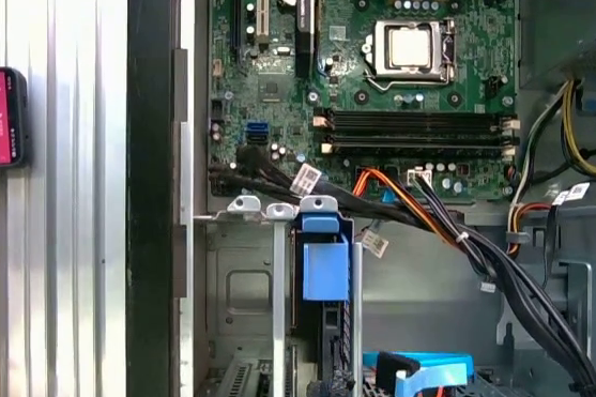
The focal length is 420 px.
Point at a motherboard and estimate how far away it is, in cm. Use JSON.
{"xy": [347, 73], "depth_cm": 33.6}
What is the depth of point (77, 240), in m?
0.347
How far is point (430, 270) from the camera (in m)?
0.357
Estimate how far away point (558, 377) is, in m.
0.293
